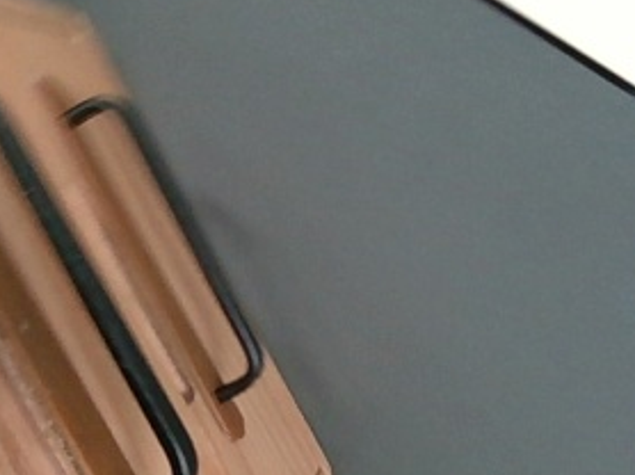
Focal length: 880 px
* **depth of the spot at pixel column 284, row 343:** 572mm.
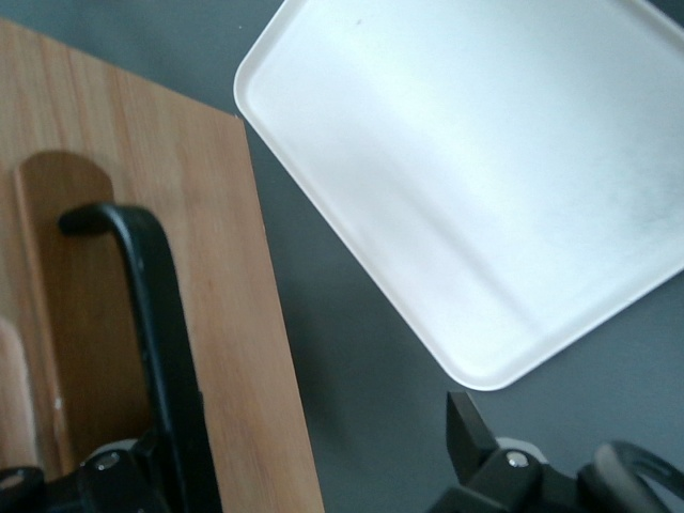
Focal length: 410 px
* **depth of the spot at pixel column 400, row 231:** 354mm.
